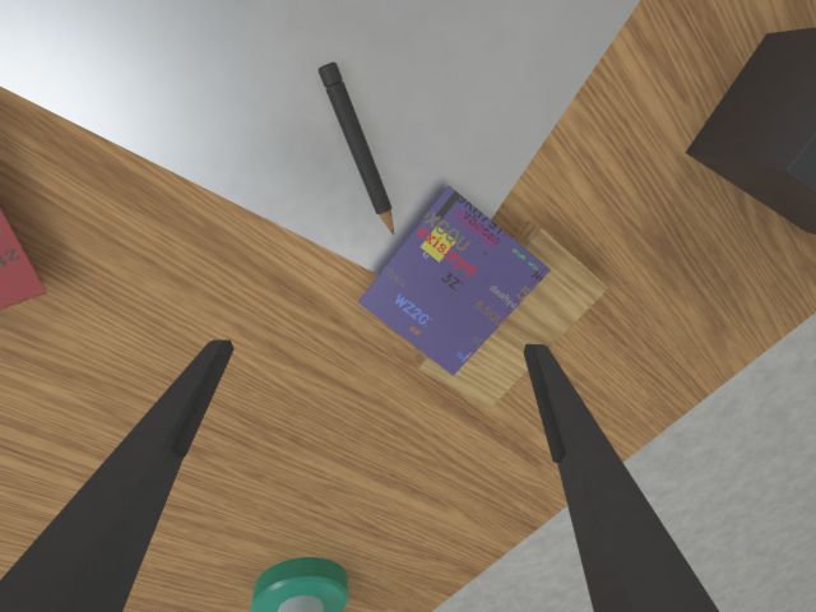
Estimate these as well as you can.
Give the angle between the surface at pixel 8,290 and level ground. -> 47 deg
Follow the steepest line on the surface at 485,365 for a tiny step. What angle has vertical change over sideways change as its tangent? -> 0 deg
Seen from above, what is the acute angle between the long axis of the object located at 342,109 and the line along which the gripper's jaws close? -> 69 deg
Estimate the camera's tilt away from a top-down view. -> 29 deg
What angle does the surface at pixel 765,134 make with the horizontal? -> 90 deg
